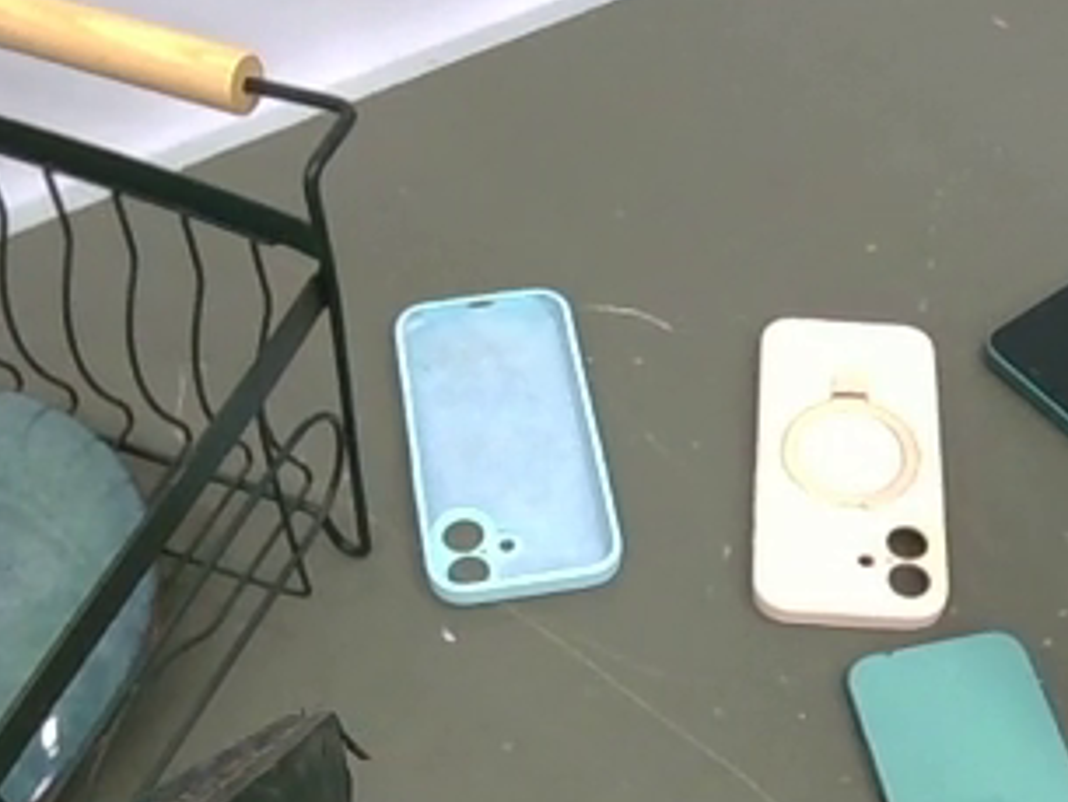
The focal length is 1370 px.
How far does the light blue case at <502, 436> lie from the point of view of this shot? -> In this image, the depth of the light blue case at <502, 436> is roughly 56.9 cm.
Not the length, the width: how wide is the light blue case at <502, 436>? -> To fit around the light blue case at <502, 436>, the fingers should spread 7.6 cm.
